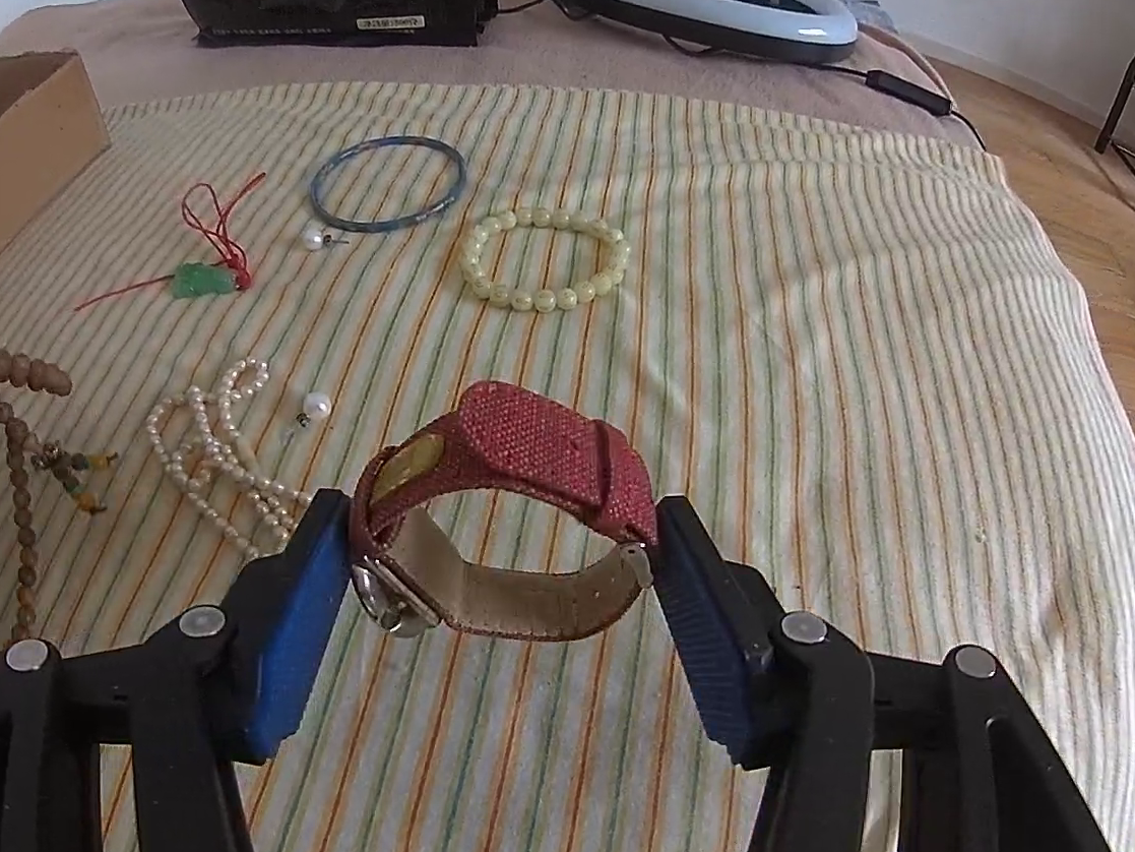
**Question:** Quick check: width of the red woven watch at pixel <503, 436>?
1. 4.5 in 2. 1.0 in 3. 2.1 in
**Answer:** 3

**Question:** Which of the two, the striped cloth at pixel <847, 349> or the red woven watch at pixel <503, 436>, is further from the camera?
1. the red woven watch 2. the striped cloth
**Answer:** 2

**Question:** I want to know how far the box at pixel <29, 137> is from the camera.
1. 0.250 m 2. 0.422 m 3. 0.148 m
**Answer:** 1

